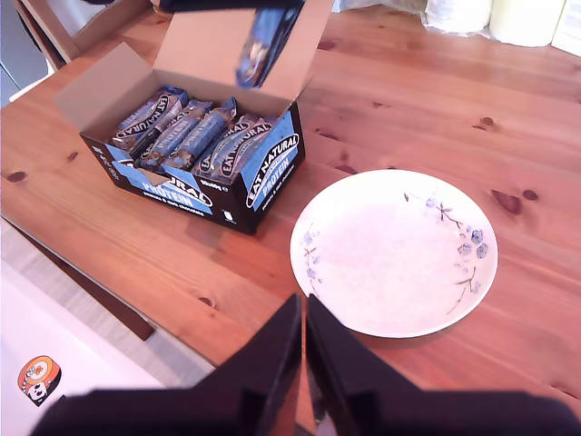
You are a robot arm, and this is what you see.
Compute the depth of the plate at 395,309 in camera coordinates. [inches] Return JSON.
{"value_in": 15.1}

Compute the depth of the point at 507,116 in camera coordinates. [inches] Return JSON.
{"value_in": 21.1}

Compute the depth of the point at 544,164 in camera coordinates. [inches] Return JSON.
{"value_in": 18.8}

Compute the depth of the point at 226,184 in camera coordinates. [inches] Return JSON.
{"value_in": 16.1}

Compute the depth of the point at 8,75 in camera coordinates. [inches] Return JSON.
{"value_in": 73.9}

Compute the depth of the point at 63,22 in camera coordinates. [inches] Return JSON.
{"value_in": 32.2}

